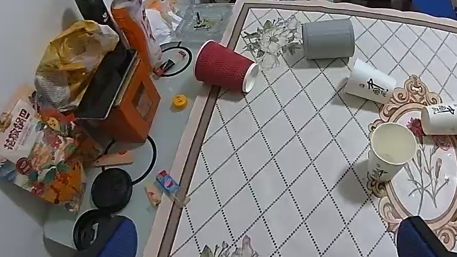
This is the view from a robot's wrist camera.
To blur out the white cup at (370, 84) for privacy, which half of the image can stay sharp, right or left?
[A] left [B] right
A
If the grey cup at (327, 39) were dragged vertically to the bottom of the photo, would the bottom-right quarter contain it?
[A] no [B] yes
B
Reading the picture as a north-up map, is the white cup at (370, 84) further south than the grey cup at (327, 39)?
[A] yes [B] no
A
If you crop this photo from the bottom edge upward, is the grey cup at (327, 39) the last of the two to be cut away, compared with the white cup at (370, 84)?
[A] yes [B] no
A
